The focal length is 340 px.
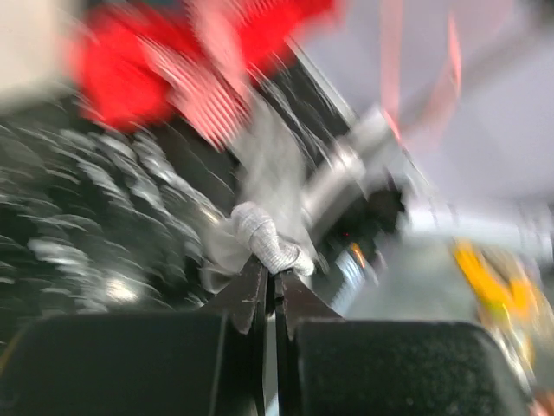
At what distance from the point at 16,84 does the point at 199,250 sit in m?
0.30

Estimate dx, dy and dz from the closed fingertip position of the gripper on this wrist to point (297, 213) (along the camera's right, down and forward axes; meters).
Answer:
(0.034, -0.015, 0.418)

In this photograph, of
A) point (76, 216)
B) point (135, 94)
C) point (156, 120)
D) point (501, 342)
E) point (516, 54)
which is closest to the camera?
point (76, 216)

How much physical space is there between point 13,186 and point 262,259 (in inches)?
16.35

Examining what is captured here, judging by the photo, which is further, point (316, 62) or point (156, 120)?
point (316, 62)

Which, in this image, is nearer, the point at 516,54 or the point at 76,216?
the point at 76,216

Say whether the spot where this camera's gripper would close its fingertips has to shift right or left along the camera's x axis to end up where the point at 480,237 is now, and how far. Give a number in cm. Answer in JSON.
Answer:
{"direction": "right", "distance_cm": 28.7}

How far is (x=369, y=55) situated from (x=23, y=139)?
643mm

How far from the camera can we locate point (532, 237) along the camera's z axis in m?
0.44

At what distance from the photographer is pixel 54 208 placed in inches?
16.12

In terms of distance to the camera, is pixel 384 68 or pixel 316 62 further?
pixel 316 62

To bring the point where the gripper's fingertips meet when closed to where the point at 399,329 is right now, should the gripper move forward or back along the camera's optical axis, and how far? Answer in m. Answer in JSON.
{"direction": "back", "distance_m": 0.116}

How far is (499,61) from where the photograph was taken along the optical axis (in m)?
0.60

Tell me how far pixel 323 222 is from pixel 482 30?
1.430 feet

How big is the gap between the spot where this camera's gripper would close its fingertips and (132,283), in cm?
34.5

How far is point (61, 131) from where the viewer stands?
0.44 metres

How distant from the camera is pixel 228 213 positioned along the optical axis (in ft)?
1.73

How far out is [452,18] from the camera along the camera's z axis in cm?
59.8

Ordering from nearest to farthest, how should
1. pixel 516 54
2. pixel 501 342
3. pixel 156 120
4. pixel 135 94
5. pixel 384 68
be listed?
pixel 135 94
pixel 156 120
pixel 516 54
pixel 384 68
pixel 501 342

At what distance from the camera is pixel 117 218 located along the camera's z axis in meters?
0.44

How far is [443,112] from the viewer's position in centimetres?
70.8

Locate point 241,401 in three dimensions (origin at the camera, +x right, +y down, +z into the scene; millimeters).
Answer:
(-6, 33, 58)

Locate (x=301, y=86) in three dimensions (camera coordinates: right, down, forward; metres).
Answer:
(0.048, -0.258, 0.696)

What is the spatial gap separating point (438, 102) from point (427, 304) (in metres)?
0.42

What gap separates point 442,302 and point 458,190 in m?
0.27

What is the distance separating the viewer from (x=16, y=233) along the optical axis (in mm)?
384

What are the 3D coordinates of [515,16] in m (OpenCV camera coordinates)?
(0.390, -0.319, 0.550)
